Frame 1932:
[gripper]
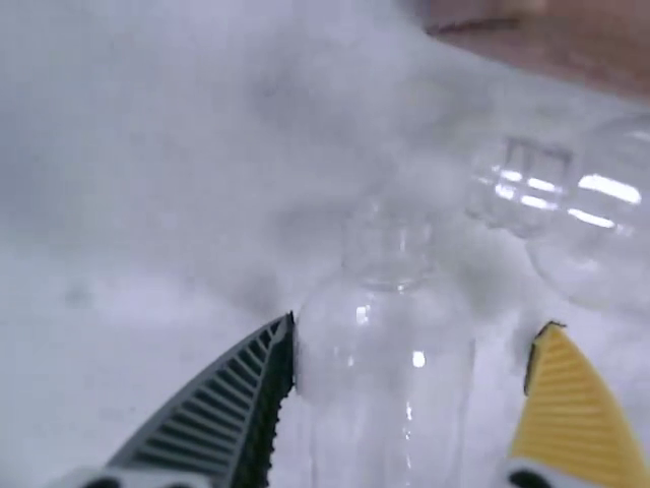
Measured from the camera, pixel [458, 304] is 13 cm away.
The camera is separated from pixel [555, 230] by 12 cm.
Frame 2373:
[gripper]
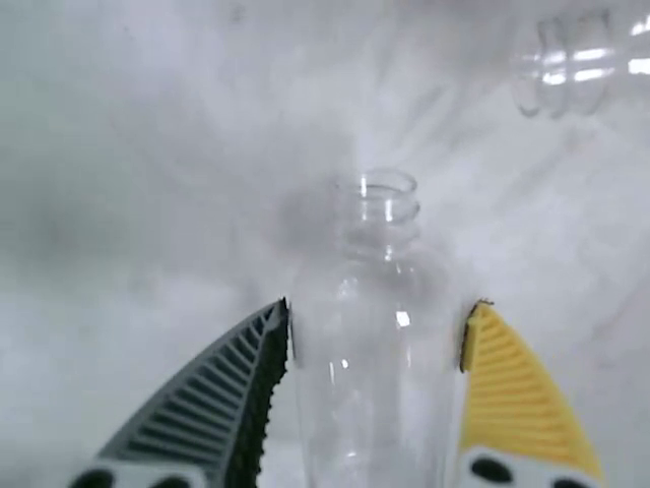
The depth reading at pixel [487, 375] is 10 cm.
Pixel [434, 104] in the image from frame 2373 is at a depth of 11 cm.
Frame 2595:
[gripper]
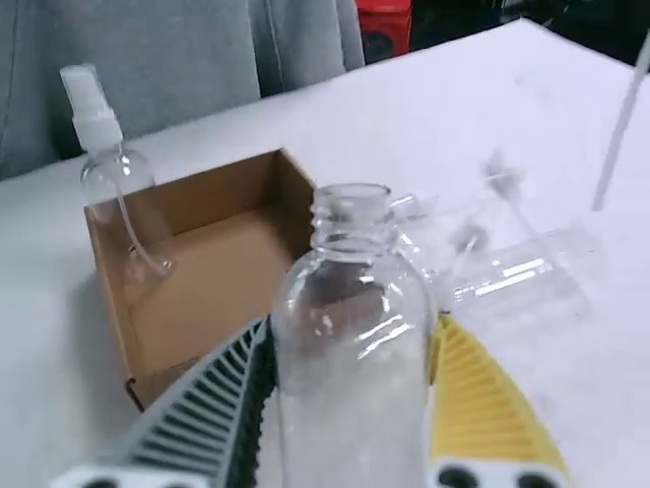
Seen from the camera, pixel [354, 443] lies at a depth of 11 cm.
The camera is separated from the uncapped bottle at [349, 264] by 11 cm.
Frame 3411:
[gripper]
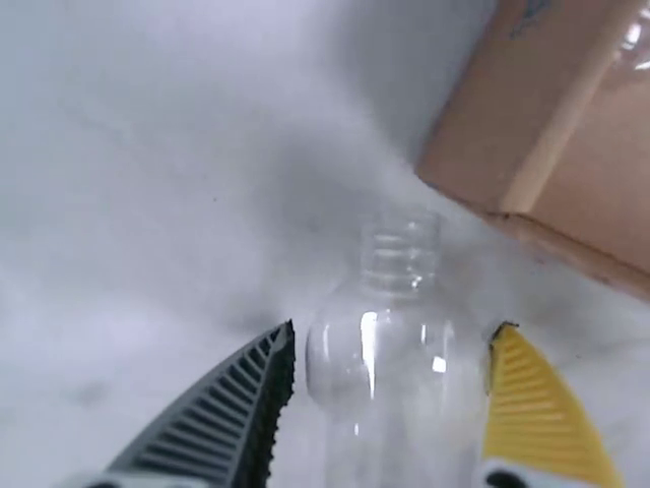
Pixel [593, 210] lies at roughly 13 cm from the camera.
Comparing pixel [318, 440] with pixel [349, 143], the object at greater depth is pixel [318, 440].
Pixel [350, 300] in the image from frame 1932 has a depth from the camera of 12 cm.
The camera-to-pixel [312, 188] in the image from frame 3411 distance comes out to 12 cm.
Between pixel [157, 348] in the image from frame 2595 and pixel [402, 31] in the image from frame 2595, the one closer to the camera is pixel [157, 348] in the image from frame 2595.
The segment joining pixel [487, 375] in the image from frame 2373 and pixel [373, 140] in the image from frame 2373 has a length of 6 cm.
